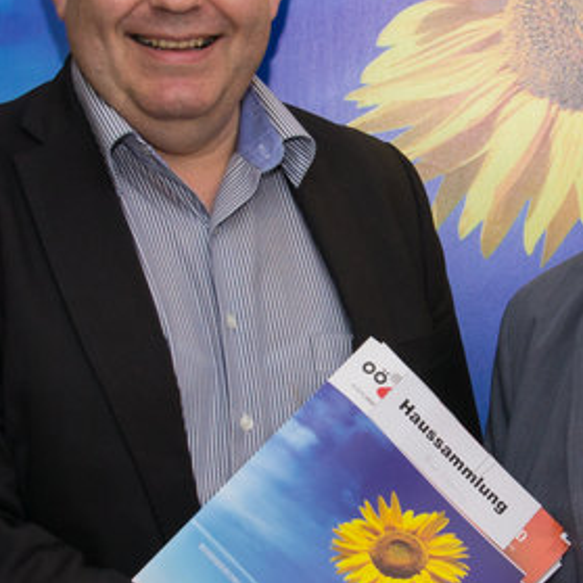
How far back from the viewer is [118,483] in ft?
5.95

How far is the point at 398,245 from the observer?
2185 mm

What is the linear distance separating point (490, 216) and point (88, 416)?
94cm

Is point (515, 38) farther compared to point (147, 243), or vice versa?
point (515, 38)

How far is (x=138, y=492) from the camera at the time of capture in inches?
71.4

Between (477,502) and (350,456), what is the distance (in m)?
0.19

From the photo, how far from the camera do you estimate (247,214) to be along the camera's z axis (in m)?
2.08

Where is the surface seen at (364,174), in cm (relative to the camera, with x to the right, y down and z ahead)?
(12, -20, 225)

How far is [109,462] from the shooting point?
5.95 ft

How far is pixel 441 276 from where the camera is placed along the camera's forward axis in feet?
7.47

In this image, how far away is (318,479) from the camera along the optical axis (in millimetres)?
1766

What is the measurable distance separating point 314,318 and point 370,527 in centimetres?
38

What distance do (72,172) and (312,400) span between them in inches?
19.7

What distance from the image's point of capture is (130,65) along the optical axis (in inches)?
78.4

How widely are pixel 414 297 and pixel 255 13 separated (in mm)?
509

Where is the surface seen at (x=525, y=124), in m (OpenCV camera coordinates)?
(0.43, -0.31, 2.44)

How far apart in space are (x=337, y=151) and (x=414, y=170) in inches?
7.5

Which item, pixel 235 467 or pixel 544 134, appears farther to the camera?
pixel 544 134

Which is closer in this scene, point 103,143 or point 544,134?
point 103,143

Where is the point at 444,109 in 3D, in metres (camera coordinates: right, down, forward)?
(0.28, -0.34, 2.45)

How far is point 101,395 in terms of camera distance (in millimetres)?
1828
